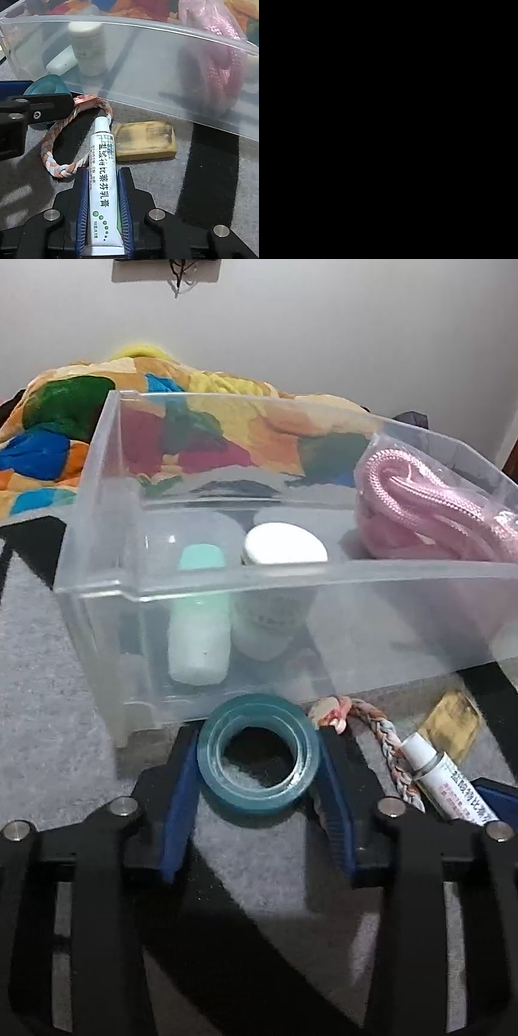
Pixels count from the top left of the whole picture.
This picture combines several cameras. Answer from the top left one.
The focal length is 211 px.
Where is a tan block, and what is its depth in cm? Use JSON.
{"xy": [146, 141], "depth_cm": 12.9}
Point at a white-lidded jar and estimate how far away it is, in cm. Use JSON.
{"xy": [88, 46], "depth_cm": 12.9}
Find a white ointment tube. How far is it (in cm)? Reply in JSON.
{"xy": [103, 179], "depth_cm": 10.8}
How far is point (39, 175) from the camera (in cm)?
13.5
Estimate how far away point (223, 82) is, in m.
0.106
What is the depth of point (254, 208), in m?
0.097
